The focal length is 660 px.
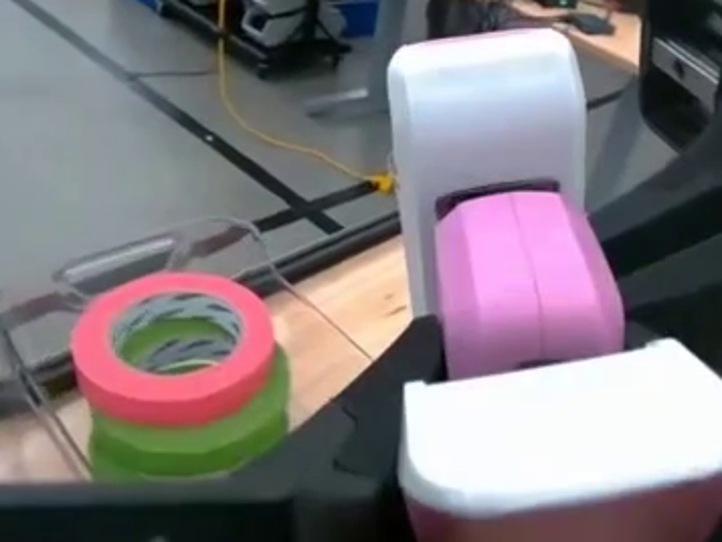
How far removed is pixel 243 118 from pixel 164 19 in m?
1.141

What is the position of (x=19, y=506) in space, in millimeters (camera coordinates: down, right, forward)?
(13, -18, 39)

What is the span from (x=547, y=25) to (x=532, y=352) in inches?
84.57

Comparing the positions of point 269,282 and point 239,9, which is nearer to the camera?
point 269,282

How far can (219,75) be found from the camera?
129.33 inches

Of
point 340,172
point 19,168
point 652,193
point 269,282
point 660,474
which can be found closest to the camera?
point 660,474

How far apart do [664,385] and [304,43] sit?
369.6 centimetres

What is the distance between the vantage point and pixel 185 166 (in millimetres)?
2568

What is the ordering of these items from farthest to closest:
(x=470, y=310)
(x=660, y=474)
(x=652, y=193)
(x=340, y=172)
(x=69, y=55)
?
(x=69, y=55) > (x=340, y=172) > (x=652, y=193) > (x=470, y=310) > (x=660, y=474)

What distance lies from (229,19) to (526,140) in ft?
12.196

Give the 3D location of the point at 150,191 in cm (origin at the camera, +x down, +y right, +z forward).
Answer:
(-28.1, -71.2, 241.4)

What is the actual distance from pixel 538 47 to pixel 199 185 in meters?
2.492

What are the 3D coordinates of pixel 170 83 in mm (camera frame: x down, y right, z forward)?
(-856, -847, 3132)

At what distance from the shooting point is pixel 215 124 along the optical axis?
2.900 meters

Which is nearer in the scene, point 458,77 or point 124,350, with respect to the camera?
point 458,77

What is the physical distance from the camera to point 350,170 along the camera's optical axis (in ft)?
9.008

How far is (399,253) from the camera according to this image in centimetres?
70.0

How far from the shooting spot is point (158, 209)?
2335mm

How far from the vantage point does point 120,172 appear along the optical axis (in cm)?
248.2

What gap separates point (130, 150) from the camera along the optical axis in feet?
8.540

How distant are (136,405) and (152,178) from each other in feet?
7.191

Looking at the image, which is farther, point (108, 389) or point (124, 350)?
point (124, 350)

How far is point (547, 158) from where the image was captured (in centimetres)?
9.1
